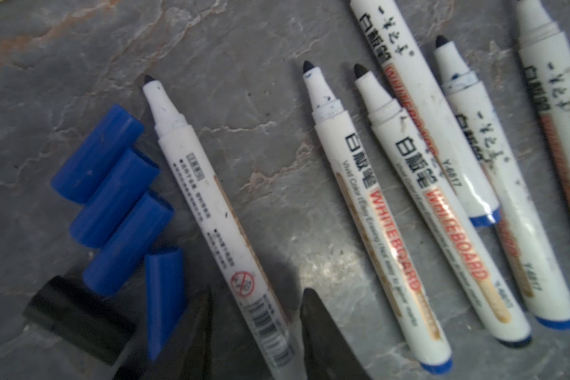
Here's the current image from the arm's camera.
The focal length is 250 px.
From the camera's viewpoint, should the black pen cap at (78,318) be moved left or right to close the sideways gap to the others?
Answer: right
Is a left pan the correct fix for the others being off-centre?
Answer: no
